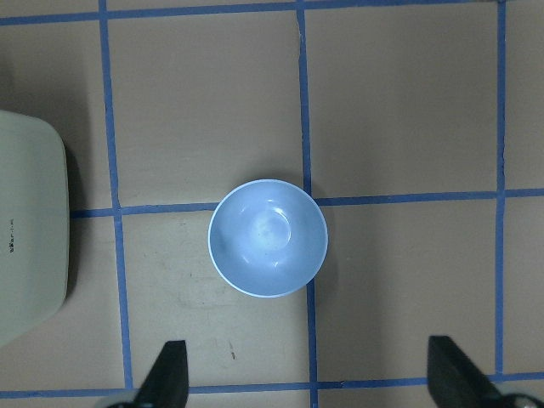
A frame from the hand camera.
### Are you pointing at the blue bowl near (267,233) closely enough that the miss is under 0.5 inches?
Nope.

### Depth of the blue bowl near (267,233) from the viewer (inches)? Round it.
20 inches.

